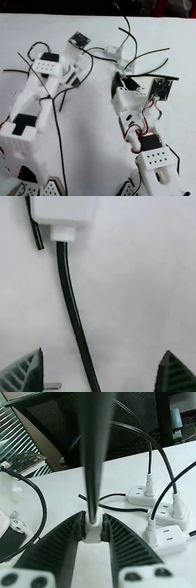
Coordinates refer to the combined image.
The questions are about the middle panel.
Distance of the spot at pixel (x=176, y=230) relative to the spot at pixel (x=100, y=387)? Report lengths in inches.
About 3.4 inches.

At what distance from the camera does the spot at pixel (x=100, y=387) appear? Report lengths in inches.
About 6.3 inches.

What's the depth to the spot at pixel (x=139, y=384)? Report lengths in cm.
About 15.9 centimetres.

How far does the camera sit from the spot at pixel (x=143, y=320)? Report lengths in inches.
About 6.1 inches.

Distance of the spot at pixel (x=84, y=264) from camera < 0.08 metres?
No.

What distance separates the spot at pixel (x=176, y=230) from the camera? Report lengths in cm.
About 15.2 centimetres.

